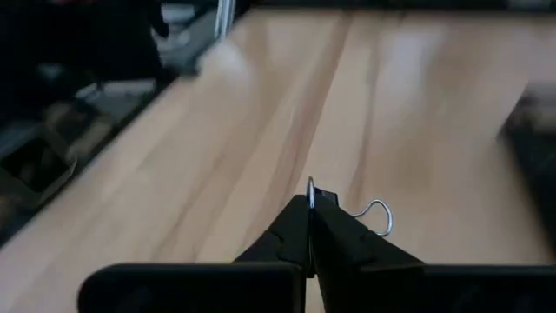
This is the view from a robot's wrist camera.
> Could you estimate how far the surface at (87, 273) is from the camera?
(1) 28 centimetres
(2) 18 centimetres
2
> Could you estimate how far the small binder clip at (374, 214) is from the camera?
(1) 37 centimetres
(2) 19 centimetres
2
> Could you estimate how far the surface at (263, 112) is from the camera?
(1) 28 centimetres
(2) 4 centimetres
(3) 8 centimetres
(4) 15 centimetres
1
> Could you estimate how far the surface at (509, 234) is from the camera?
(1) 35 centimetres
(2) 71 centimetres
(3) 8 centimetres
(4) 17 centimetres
4
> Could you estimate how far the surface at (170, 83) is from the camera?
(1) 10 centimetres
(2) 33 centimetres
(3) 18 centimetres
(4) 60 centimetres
2
